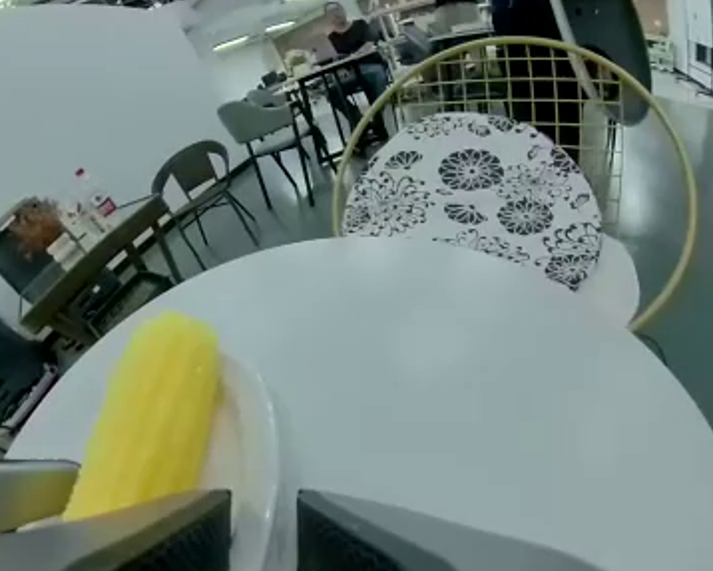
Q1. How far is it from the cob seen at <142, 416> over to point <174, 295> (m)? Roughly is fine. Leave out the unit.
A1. 0.19

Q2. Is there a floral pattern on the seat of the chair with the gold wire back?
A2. Yes, a black floral pattern.

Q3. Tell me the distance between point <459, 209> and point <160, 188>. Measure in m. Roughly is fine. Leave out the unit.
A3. 1.89

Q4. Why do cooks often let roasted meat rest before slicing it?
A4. Resting helps the meat hold on to its juices when it is cut.

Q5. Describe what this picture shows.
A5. A robot's or hand-held gripper is over a round white table with food on a plate, with chairs, other tables and a seated person in the room beyond.

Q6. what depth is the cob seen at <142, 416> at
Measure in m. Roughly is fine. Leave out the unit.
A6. 0.10

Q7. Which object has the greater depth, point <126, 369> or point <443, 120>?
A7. point <443, 120>

